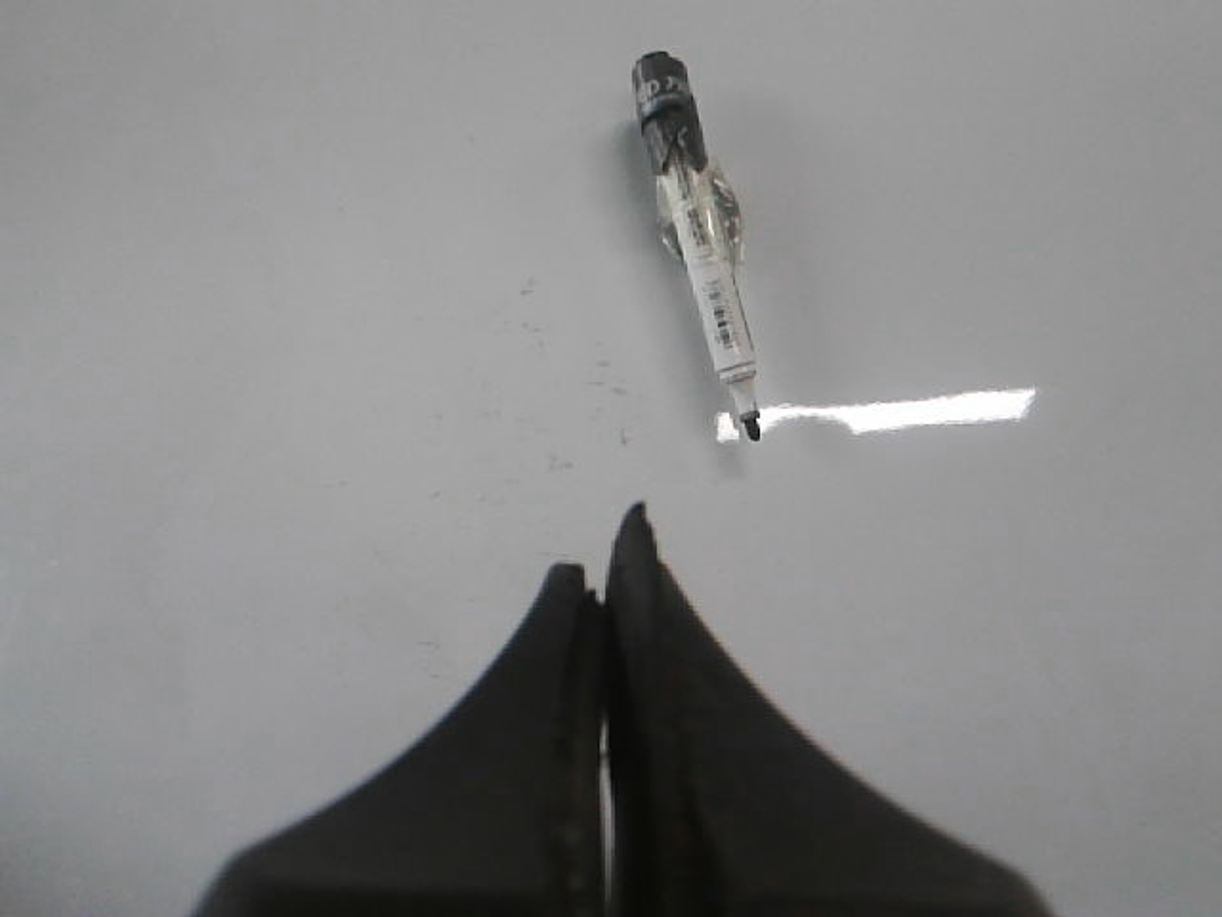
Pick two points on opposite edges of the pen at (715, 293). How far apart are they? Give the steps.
Actual span ≈ 13.4 cm
Opposite edges: (665, 52), (744, 431)
Apparent span = √((744 − 665)² + (431 − 52)²) = 387 px
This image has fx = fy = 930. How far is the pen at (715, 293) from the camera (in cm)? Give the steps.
Distance = focal length × actual span / apparent span = 930 × 13.4 / 387 = 32.2 cm
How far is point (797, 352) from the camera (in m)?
0.34
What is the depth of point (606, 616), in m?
0.12
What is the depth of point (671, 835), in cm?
7.0
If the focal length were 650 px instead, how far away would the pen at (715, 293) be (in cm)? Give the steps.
Distance = focal length × actual span / apparent span = 650 × 13.4 / 387 = 22.5 cm
